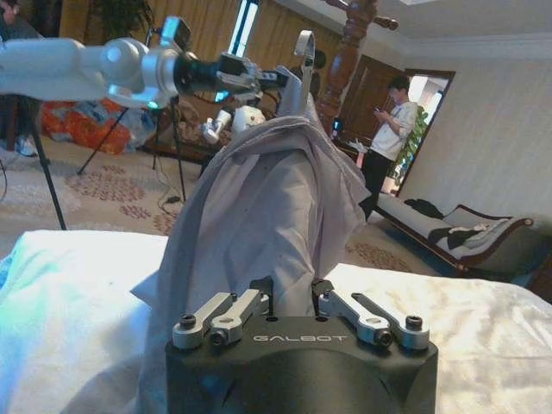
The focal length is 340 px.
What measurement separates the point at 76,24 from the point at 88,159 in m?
2.240

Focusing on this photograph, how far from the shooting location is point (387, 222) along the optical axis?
4.582 metres

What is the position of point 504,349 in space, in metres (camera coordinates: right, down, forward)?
(0.625, 0.378, 0.900)

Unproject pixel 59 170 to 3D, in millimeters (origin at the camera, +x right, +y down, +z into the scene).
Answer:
(-1658, -306, 2610)

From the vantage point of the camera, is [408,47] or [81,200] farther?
[408,47]

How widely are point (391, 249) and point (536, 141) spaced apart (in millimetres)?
1750

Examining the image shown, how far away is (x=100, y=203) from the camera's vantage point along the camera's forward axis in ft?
7.626

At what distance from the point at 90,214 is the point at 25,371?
1931 mm

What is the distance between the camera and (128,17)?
13.093 feet

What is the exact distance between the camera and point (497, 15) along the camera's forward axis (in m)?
3.329

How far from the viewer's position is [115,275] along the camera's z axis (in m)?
0.645

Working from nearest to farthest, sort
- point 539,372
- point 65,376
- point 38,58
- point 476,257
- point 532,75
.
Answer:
point 65,376 < point 38,58 < point 539,372 < point 476,257 < point 532,75

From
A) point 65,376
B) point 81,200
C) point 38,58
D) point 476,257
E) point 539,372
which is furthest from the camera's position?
point 476,257

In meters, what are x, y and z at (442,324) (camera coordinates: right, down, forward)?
(0.469, 0.316, 0.919)

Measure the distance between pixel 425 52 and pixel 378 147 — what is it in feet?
6.943

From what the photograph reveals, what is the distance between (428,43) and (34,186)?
16.659 ft

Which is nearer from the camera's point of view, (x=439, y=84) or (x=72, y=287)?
(x=72, y=287)

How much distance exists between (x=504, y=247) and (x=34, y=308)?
10.406 ft

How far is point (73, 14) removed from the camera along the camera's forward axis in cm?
388.2

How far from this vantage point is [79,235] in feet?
2.416

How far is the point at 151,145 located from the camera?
384.7cm

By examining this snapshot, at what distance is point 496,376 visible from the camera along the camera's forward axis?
2.514 feet

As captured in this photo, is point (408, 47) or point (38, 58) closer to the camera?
point (38, 58)
